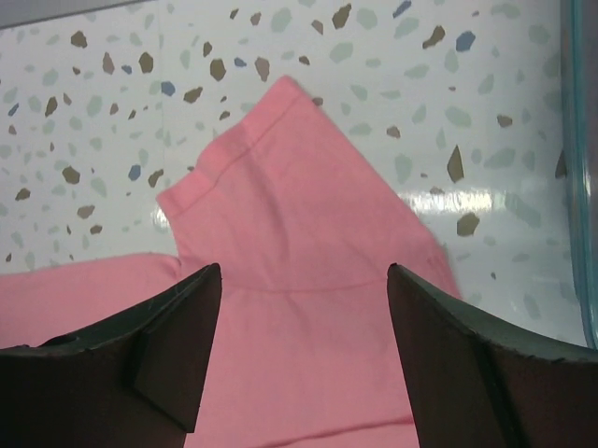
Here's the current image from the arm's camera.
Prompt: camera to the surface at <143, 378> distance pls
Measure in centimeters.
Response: 8.0 centimeters

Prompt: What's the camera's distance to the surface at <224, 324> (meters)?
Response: 0.319 meters

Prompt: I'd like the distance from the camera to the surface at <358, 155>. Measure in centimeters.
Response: 28.8 centimeters

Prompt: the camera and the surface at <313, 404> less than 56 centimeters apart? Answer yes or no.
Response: yes

